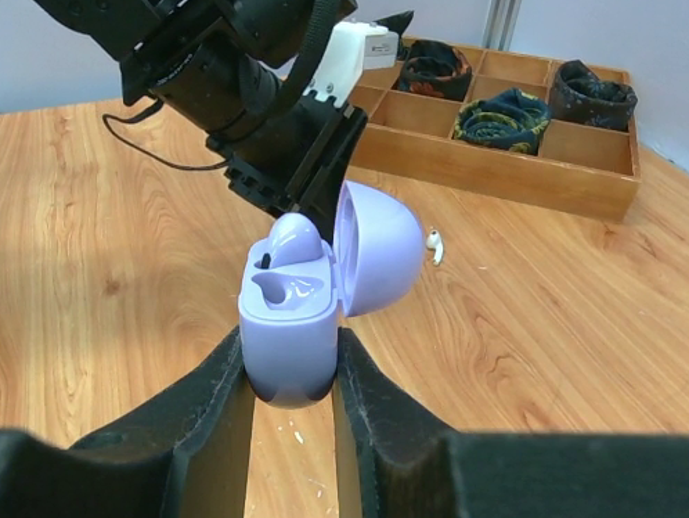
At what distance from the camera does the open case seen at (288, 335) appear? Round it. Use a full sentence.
The open case seen at (288, 335) is at a depth of 10cm.
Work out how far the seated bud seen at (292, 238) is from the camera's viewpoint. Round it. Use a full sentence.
Looking through the camera, the seated bud seen at (292, 238) is about 12cm away.
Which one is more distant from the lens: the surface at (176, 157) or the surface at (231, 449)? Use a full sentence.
Looking at the surface at (176, 157) and the surface at (231, 449), the one further back is the surface at (176, 157).
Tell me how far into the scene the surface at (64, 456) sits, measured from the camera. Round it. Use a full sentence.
The depth of the surface at (64, 456) is 4cm.
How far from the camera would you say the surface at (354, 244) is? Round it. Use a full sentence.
Seen from the camera, the surface at (354, 244) lies at a depth of 11cm.
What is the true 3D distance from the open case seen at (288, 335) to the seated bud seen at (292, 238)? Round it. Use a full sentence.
The distance of the open case seen at (288, 335) from the seated bud seen at (292, 238) is about 3cm.
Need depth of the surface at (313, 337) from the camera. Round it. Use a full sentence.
The photo places the surface at (313, 337) at a depth of 10cm.
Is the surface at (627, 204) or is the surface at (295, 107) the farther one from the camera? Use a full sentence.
Seen from the camera, of the surface at (627, 204) and the surface at (295, 107) the further one is the surface at (627, 204).
